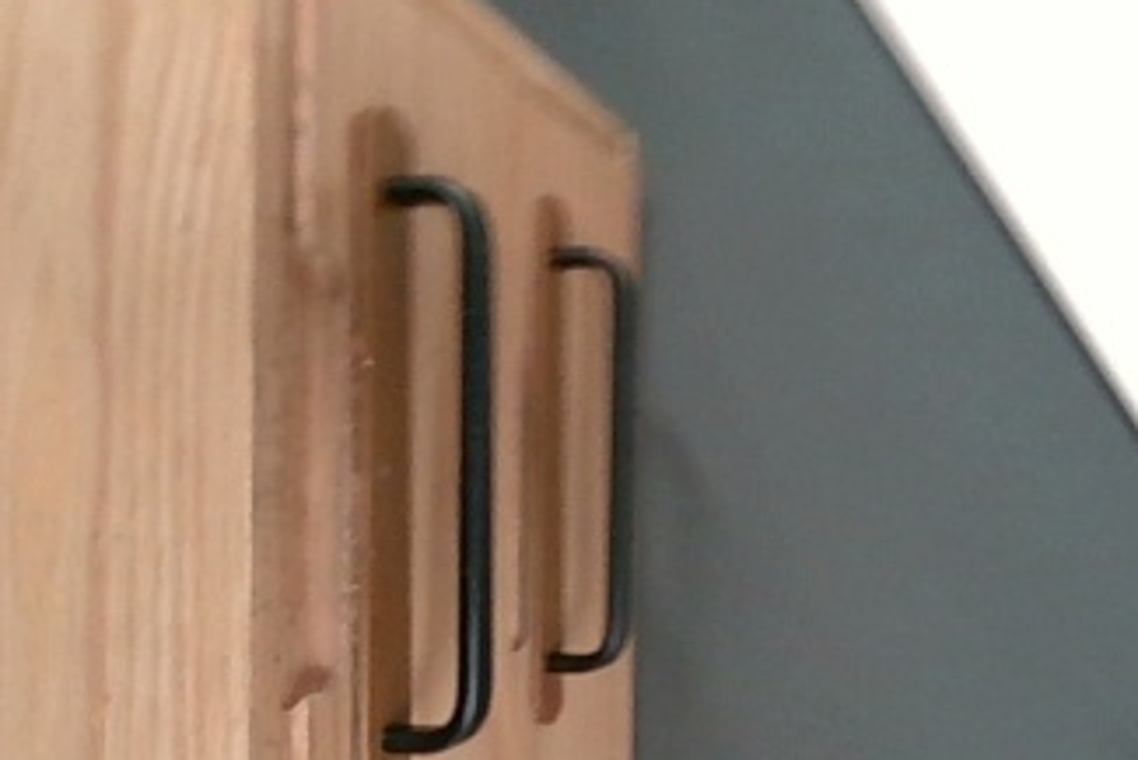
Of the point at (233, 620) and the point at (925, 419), the point at (925, 419) is lower.
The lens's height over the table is 0.629 meters.
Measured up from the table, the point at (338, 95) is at 0.299 meters.
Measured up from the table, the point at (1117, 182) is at 0.000 meters.
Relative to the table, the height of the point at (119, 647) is 0.335 meters.
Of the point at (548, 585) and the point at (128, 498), the point at (128, 498) is higher.
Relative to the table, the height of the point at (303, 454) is 0.316 meters.
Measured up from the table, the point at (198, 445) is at 0.337 meters.
